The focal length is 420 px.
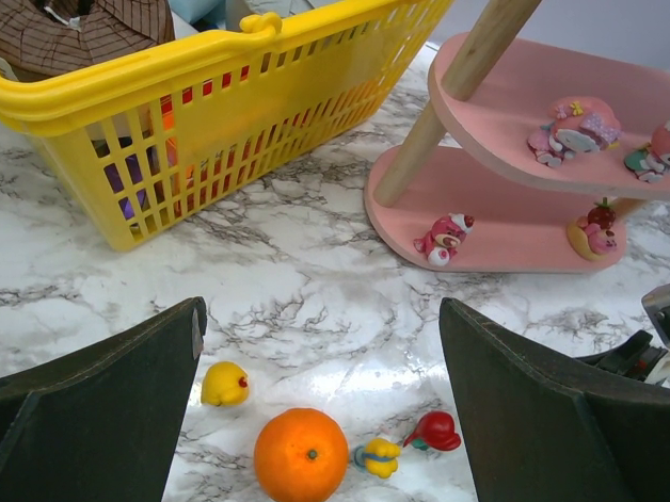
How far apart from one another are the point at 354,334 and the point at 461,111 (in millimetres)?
239

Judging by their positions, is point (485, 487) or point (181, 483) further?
point (181, 483)

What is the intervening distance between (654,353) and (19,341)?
523 millimetres

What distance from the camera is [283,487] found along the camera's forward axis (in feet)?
1.000

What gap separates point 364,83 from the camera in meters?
0.457

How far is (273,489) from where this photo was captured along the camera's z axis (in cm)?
30.8

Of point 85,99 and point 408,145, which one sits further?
point 408,145

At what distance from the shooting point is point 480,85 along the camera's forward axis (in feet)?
1.202

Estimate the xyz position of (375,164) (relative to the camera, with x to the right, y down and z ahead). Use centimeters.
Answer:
(4.9, -10.6, 51.6)

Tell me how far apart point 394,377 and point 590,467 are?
382 millimetres

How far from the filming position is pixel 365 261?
48.3 cm

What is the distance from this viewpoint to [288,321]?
426mm

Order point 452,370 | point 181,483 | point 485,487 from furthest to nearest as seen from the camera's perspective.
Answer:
1. point 181,483
2. point 452,370
3. point 485,487

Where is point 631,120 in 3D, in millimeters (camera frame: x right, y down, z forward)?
(296, -130, 412)

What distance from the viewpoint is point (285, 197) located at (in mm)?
492

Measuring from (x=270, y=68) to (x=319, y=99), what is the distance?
0.113 m

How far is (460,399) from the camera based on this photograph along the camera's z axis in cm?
12.5

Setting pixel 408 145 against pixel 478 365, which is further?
pixel 408 145

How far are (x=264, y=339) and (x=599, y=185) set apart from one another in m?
0.335

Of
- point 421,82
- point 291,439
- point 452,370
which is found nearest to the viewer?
point 452,370

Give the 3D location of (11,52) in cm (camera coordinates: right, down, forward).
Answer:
(-18.0, -11.0, 23.3)

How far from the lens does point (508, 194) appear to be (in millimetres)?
559

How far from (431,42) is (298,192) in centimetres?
42.8
